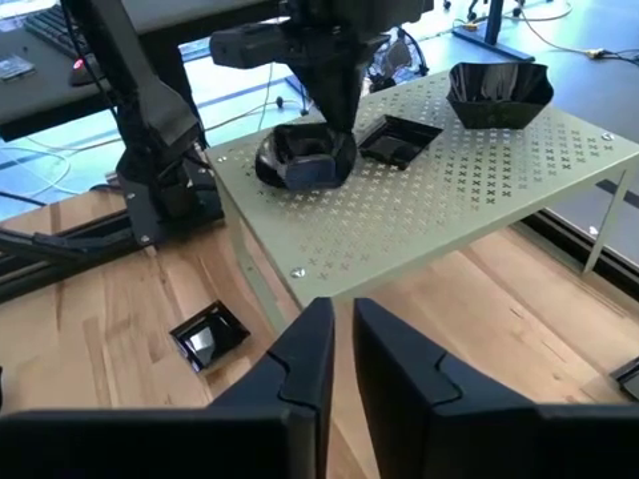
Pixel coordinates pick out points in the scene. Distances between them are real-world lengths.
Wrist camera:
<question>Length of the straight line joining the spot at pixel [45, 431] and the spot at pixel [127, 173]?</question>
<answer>Estimated: 531 mm.</answer>
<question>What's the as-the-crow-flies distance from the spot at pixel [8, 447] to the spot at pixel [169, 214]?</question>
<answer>Approximately 548 mm.</answer>
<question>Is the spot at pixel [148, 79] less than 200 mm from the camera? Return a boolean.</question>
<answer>False</answer>
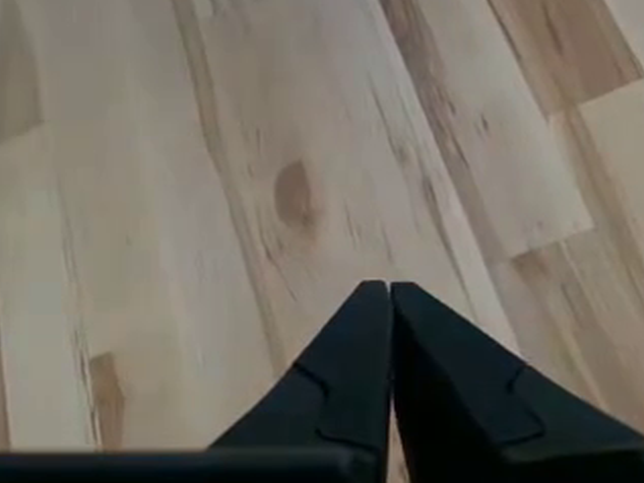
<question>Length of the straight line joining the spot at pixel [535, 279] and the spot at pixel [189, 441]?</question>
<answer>Estimated: 153 mm.</answer>
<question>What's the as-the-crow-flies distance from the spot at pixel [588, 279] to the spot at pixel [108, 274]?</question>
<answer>Approximately 206 mm.</answer>
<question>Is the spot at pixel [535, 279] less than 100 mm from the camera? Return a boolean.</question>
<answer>False</answer>
